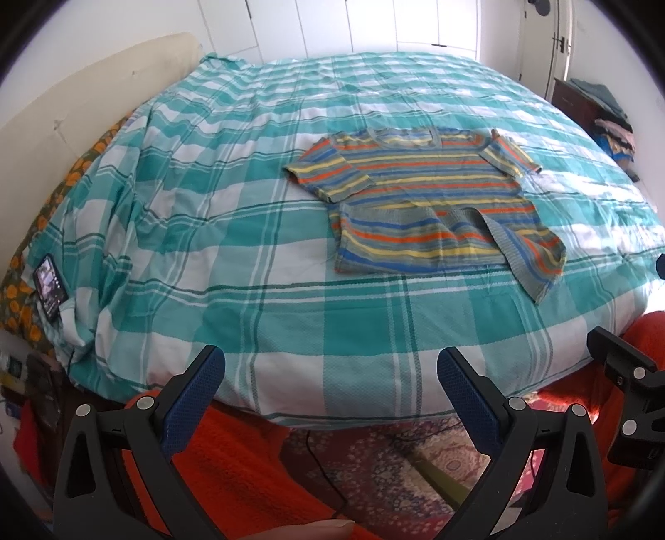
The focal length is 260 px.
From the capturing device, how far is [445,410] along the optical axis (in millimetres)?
224

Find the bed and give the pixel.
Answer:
[291, 332]

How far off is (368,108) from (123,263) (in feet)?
2.266

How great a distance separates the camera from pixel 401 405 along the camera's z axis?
228mm

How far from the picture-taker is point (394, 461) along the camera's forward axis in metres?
0.530

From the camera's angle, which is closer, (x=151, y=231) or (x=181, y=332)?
(x=181, y=332)

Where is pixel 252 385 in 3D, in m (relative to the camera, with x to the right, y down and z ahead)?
(-0.081, 0.119, 0.248)

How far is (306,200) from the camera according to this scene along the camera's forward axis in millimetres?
416

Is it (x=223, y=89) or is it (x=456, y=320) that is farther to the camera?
(x=223, y=89)

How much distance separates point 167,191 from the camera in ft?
1.522

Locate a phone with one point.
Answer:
(51, 287)

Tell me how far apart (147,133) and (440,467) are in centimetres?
116.7

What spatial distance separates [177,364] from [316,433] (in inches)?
19.56

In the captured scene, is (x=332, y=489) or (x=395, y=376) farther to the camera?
(x=332, y=489)

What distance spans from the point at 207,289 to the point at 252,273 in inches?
2.85

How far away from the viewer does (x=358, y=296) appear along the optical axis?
0.300 m

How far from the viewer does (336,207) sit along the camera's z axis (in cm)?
39.5

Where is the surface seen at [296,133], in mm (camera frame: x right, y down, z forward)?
(-80, -345, 555)

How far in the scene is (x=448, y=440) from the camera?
53.3cm
